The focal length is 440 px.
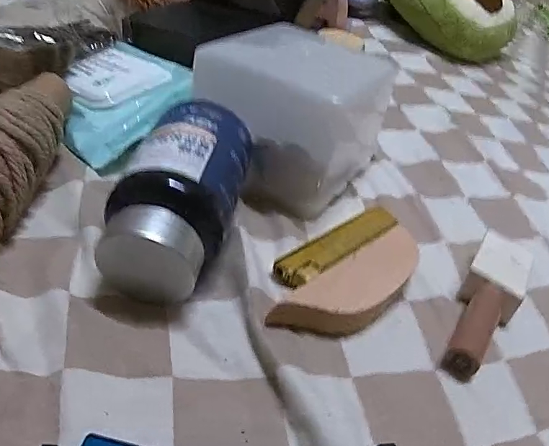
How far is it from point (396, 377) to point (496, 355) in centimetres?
5.6

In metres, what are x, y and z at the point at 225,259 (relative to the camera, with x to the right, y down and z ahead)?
(-0.021, 0.016, 0.191)

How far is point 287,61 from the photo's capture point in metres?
0.215

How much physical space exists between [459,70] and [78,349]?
0.452 metres

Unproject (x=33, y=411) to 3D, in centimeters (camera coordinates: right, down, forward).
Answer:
(-7.9, 5.9, 11.9)

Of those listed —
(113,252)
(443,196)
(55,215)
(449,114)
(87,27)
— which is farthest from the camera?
(449,114)

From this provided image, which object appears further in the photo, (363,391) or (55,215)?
(55,215)

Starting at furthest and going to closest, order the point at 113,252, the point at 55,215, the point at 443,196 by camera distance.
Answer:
the point at 443,196 > the point at 55,215 > the point at 113,252

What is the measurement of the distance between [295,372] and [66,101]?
0.622 feet

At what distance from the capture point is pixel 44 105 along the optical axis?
20.3 centimetres

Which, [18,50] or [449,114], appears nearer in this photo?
[18,50]

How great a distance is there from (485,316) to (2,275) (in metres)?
0.210

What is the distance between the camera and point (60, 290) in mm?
160

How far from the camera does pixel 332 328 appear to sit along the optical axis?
169mm

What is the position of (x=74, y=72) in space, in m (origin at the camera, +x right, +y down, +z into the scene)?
(-0.123, -0.105, 0.257)

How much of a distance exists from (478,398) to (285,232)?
0.378 ft

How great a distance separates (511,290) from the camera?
0.186m

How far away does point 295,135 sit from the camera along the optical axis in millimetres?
204

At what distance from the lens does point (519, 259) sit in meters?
0.205

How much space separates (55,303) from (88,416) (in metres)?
0.051

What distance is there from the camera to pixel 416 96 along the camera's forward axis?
36.6 cm

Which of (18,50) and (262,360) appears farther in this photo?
(18,50)

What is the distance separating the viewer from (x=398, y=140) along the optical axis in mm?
306
